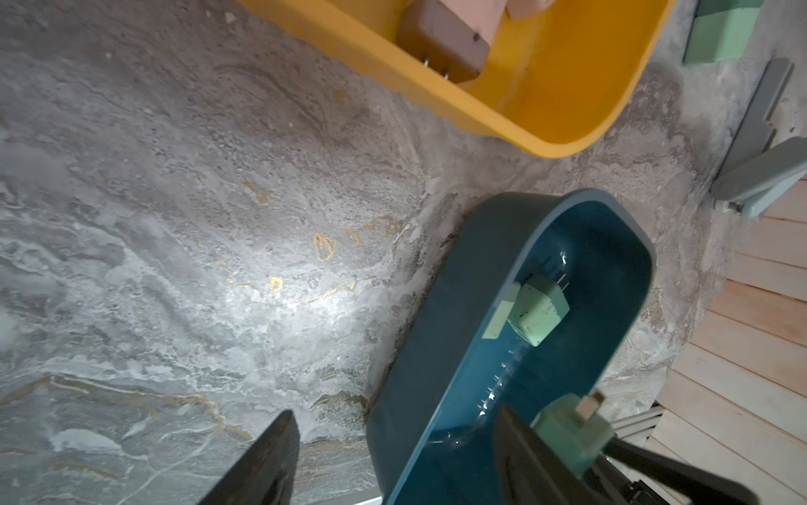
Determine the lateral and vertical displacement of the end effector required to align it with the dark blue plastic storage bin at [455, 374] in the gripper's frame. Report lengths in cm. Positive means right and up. (3.1, -3.3)
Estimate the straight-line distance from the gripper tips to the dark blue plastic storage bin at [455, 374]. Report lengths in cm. 6.4
